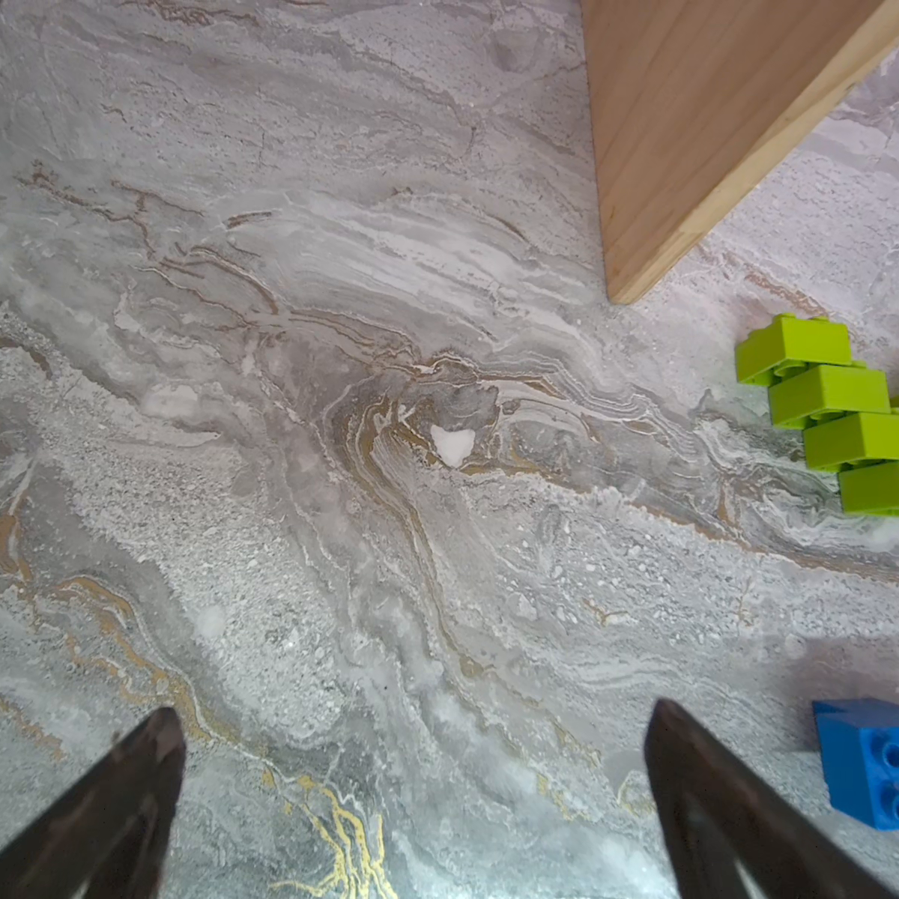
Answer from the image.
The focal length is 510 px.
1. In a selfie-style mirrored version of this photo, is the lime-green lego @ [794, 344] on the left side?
yes
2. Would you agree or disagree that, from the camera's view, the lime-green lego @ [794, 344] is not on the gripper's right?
disagree
